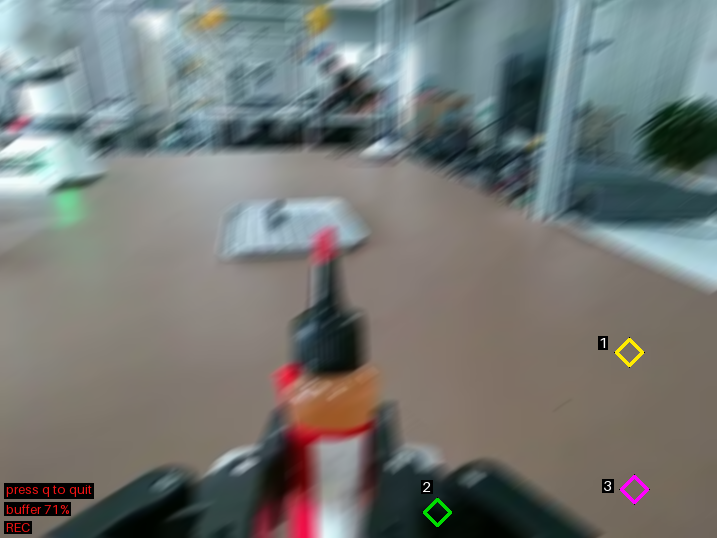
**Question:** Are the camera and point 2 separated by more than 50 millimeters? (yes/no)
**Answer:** yes

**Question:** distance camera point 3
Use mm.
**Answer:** I'd say 243 millimeters.

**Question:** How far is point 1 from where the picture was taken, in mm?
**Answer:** Point 1 sits about 375 millimeters away.

